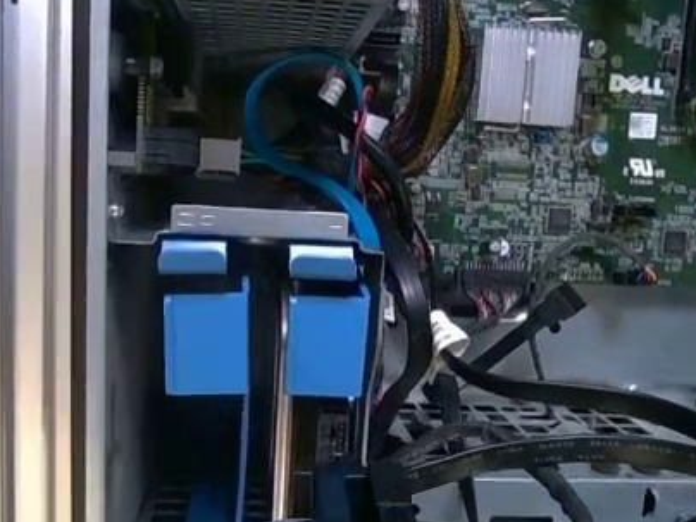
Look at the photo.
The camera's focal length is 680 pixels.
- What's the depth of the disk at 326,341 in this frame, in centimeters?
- Looking through the camera, the disk at 326,341 is about 17.3 cm away.
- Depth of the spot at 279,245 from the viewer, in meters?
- Looking through the camera, the spot at 279,245 is about 0.177 m away.
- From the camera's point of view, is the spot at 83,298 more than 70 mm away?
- Yes
